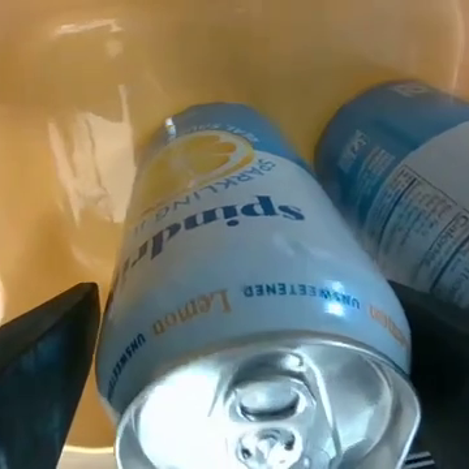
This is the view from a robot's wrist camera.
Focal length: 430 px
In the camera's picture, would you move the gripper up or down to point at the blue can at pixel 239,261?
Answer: Camera frame says up.
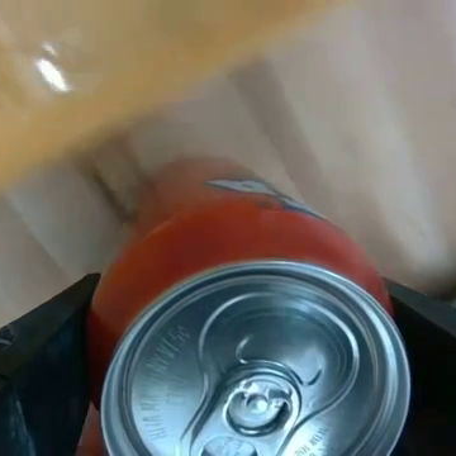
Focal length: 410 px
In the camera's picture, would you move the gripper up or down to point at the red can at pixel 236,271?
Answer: Camera frame says up.
